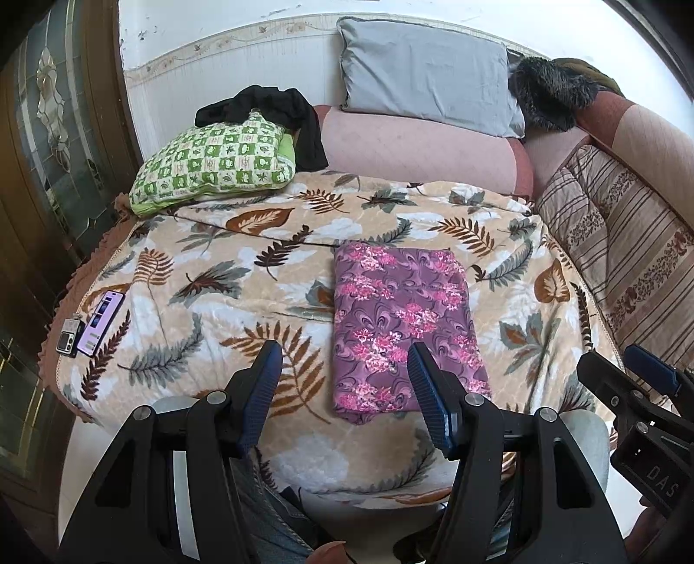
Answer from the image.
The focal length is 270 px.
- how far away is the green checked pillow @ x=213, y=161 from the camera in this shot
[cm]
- Depth: 57.6 cm.
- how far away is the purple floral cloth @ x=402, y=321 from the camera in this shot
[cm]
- Depth: 37.3 cm.
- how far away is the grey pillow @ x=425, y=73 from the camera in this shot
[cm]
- Depth: 62.0 cm.
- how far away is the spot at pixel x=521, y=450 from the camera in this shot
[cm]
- Depth: 6.0 cm.
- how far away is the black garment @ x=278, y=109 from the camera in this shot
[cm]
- Depth: 65.9 cm.
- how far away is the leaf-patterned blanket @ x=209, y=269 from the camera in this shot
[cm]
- Depth: 49.7 cm.
